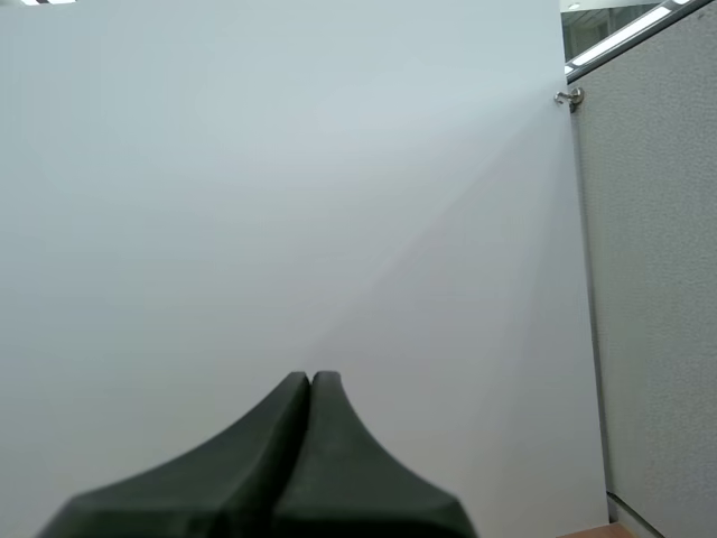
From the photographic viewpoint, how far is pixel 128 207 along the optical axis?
498 mm

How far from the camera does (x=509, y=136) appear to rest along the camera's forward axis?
56.1cm

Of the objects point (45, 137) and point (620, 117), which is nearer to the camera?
point (45, 137)

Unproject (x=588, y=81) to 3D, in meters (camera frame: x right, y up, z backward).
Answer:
(0.297, 0.251, -0.562)

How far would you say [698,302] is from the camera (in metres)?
0.461

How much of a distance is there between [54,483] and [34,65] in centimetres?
49.0

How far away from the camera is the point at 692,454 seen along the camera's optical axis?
0.494 m

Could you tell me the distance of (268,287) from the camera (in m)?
0.534

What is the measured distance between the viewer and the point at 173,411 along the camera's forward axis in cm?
53.8

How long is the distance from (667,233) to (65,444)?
753mm

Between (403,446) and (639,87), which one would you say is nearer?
(639,87)

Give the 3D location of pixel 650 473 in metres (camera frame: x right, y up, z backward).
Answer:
(0.380, -0.263, -0.565)

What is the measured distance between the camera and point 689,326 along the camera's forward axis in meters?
0.477

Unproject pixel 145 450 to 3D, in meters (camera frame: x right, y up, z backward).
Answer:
(-0.271, -0.222, -0.540)

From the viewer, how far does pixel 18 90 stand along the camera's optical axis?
46.6 centimetres

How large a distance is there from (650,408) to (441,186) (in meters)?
0.388

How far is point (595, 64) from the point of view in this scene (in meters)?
0.544

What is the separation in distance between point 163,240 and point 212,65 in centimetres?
21.1

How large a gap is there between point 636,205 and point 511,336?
0.223 meters

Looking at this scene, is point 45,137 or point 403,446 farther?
point 403,446

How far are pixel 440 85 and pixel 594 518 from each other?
65.6 centimetres
